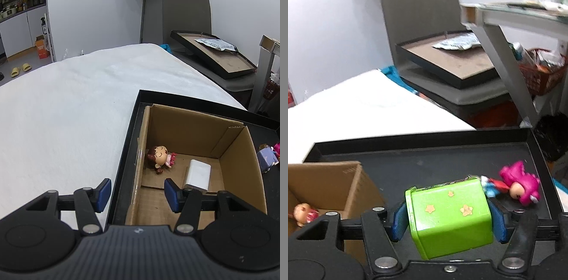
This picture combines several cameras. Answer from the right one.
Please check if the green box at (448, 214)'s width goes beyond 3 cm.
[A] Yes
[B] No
[A] Yes
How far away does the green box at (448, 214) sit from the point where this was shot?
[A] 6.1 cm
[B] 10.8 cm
[B] 10.8 cm
